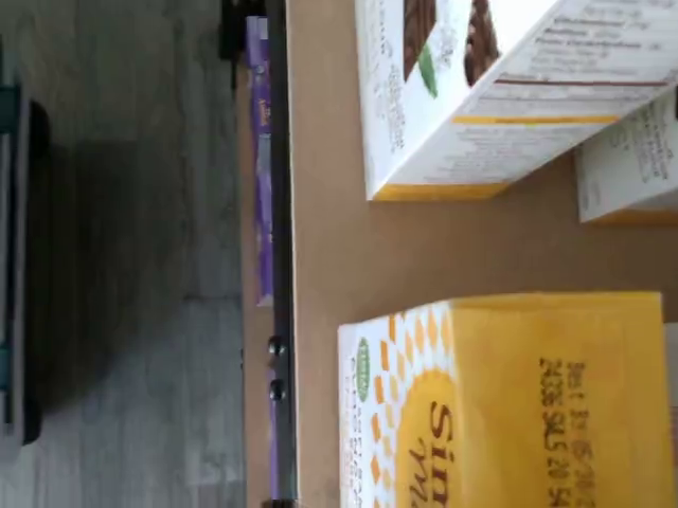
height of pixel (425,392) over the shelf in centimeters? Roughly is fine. approx. 12 cm
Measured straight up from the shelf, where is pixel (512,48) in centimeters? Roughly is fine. approx. 13 cm
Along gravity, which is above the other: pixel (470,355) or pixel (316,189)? pixel (470,355)
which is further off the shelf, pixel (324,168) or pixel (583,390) pixel (583,390)
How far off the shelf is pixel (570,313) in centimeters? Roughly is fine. approx. 14 cm
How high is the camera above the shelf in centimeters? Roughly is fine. approx. 25 cm
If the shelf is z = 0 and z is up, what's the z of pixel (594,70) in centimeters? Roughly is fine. approx. 13 cm
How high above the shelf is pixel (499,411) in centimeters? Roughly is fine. approx. 14 cm
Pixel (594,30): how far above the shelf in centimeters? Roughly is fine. approx. 14 cm
